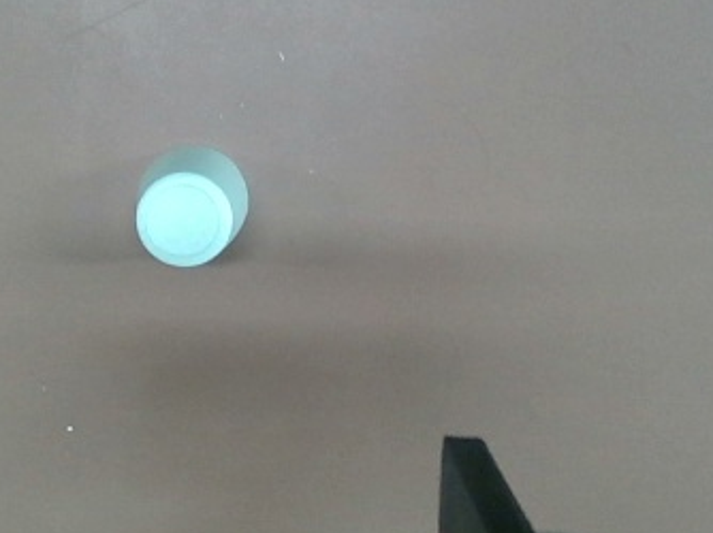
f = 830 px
**Question:** What offset, measured in the gripper's frame, separates the fingertips from the light blue cup near <193, 195>, in cm? Round it.
**Answer:** About 3 cm to the left, 0 cm up and 32 cm forward.

